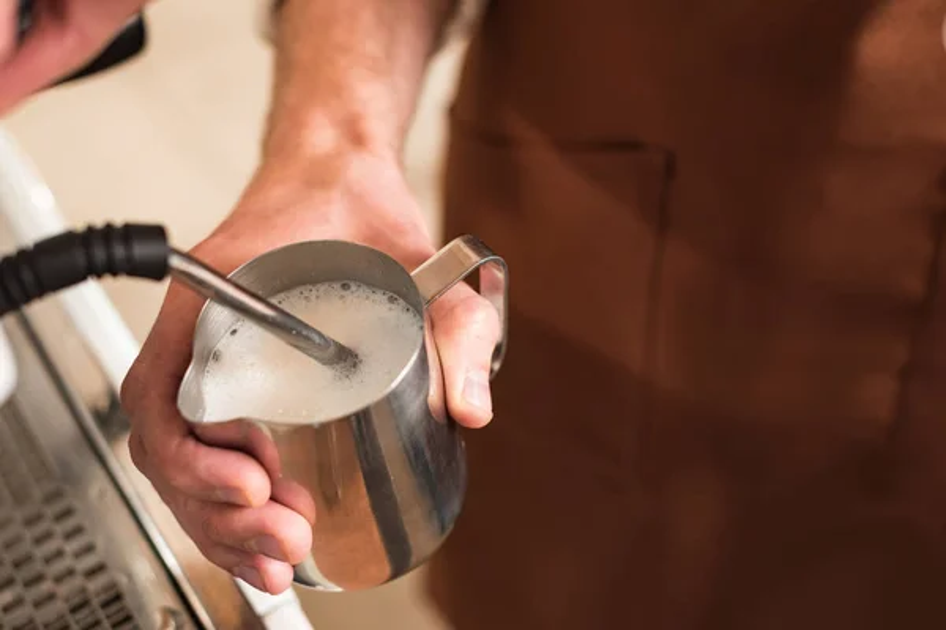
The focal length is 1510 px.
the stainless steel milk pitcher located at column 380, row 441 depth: 19.3 in
